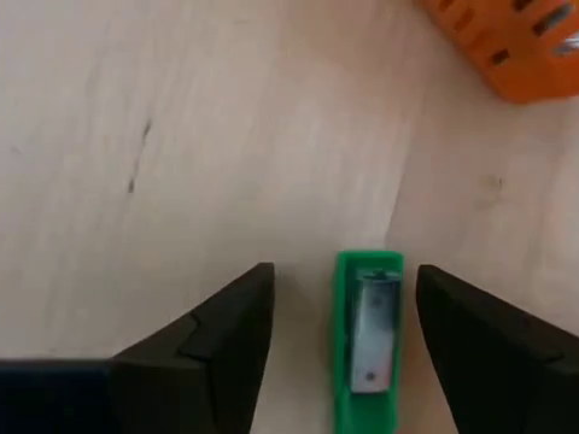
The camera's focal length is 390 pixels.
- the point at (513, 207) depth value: 11.8 centimetres
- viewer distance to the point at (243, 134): 11.3 centimetres
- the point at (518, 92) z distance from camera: 10.9 centimetres
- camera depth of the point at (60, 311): 10.6 centimetres
